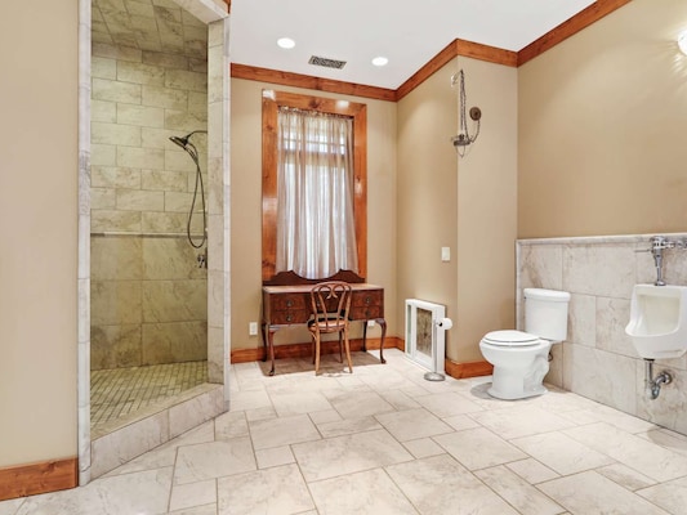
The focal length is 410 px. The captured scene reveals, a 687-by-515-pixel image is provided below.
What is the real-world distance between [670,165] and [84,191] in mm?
3386

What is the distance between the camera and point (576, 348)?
3.20 metres

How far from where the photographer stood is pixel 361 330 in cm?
472

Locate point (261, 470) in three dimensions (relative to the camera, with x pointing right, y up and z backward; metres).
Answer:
(-0.43, -1.12, -2.17)

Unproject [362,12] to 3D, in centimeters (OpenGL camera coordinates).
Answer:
(15, 191, -321)

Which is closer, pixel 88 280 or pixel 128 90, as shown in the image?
pixel 88 280

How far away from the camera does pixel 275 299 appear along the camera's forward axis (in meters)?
3.85

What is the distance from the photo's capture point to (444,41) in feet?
11.9

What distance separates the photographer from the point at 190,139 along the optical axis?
4.05 meters

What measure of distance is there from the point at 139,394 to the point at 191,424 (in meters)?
0.58

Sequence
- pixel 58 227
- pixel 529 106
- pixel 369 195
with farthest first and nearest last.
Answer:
pixel 369 195, pixel 529 106, pixel 58 227

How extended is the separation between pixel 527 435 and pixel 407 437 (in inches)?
29.3

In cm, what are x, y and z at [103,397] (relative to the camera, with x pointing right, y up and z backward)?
(-168, -98, -296)

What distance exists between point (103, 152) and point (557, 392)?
4.43m

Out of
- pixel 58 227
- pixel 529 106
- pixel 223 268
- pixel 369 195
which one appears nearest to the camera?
pixel 58 227

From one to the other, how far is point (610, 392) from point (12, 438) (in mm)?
3606

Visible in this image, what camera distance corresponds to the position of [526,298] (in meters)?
3.40

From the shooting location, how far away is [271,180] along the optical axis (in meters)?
4.30

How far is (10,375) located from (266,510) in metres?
1.32

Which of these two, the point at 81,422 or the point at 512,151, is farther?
the point at 512,151

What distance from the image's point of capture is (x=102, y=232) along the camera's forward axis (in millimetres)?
3792

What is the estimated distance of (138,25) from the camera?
3.52 metres

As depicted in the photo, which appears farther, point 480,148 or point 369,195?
point 369,195
